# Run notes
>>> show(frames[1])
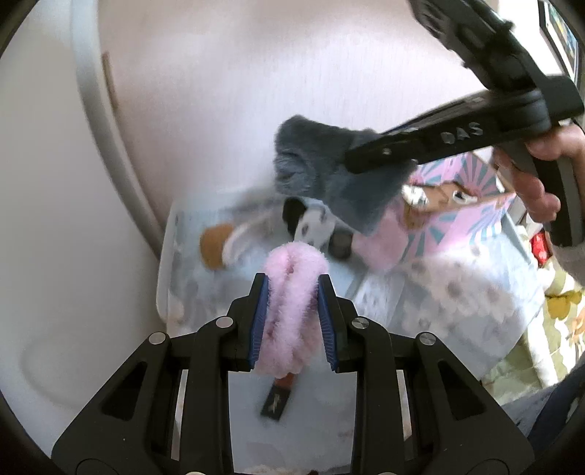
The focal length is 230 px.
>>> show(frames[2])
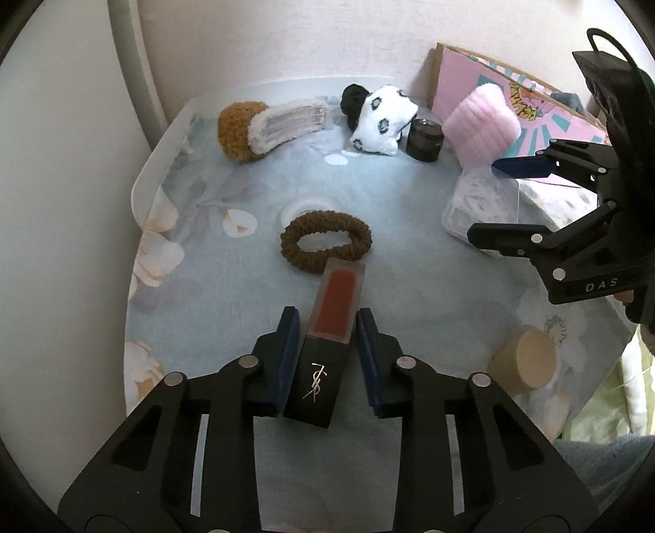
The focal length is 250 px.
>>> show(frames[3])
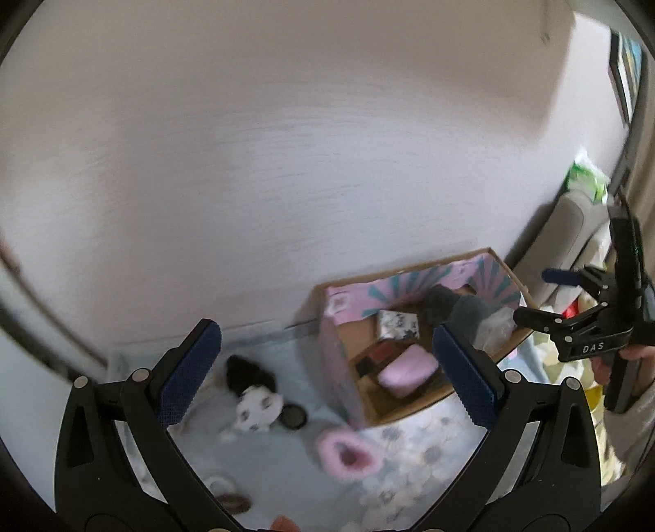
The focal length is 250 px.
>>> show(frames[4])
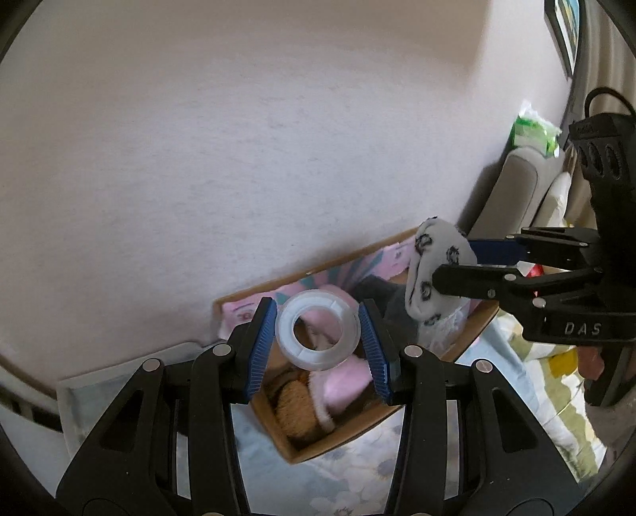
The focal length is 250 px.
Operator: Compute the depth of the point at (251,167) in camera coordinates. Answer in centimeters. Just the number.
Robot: 15.4
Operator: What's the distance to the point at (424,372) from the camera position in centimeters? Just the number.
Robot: 6.9
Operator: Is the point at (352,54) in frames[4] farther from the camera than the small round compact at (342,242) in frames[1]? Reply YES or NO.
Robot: NO
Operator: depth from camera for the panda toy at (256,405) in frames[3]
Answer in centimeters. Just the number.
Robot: 21.6
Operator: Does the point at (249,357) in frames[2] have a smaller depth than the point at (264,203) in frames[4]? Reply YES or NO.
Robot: YES
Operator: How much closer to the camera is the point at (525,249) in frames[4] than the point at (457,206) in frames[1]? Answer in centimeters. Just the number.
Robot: 6.9
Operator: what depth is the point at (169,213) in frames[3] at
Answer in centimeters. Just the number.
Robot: 15.3
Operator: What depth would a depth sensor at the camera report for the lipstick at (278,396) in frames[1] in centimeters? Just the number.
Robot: 18.3
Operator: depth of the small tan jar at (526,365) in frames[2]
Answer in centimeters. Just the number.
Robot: 8.6
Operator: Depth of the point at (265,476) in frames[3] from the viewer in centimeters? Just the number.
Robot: 20.4
